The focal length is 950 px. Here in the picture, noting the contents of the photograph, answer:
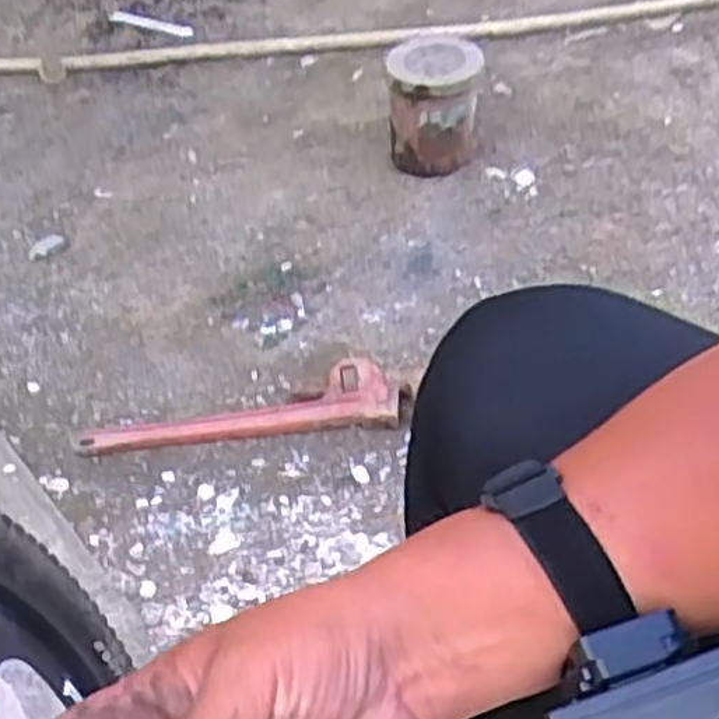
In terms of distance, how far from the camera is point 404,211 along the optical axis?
131.9 cm

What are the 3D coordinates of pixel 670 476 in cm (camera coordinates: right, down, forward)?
(10.3, 4.0, 32.6)

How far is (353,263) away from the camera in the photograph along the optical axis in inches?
49.97

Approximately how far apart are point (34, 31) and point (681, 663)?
1.772m

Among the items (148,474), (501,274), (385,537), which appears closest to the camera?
(385,537)

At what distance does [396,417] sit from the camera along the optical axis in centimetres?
104.3

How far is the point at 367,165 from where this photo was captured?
1.367 meters

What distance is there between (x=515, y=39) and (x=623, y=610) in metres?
1.367

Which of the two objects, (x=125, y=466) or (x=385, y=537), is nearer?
(x=385, y=537)

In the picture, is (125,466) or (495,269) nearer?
(125,466)

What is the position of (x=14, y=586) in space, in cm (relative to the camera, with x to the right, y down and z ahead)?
(-20.5, 13.4, 53.9)

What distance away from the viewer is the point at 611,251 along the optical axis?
4.047ft

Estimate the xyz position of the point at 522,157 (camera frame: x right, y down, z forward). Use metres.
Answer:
(0.211, -0.254, 1.377)

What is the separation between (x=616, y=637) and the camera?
304 millimetres

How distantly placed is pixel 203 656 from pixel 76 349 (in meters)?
0.938

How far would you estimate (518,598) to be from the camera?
0.316 m

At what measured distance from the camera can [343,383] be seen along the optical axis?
42.13 inches

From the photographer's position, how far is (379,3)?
1687 millimetres

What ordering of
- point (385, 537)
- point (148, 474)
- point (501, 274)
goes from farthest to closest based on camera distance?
point (501, 274) > point (148, 474) > point (385, 537)

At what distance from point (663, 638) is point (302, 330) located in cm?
89.6

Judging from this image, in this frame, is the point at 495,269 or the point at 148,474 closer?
the point at 148,474

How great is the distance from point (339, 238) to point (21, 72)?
2.368 feet

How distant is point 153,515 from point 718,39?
105.1 centimetres
